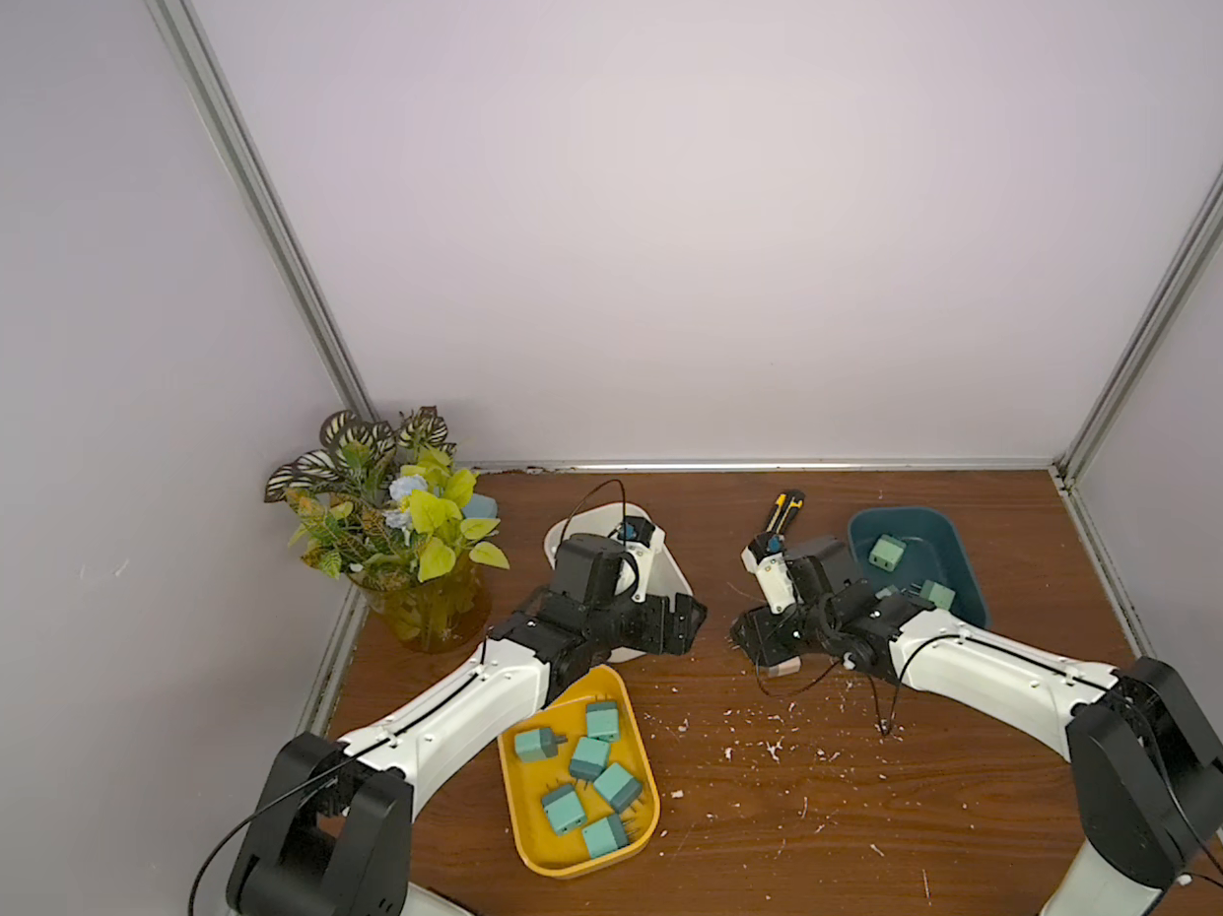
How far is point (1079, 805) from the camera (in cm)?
49.8
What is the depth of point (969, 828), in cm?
85.1
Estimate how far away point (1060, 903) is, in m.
0.617
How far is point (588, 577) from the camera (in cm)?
67.3
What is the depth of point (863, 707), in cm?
95.2
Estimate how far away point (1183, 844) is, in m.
0.466
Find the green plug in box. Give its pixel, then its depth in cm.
(888, 551), 108.7 cm
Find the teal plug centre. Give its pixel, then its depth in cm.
(589, 756), 88.7 cm
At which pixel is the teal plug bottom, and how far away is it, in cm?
(618, 787), 85.4 cm
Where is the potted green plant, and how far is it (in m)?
(391, 509), 0.849 m
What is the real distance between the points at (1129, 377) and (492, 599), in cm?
101.5
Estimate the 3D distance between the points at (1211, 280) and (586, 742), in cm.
100.7
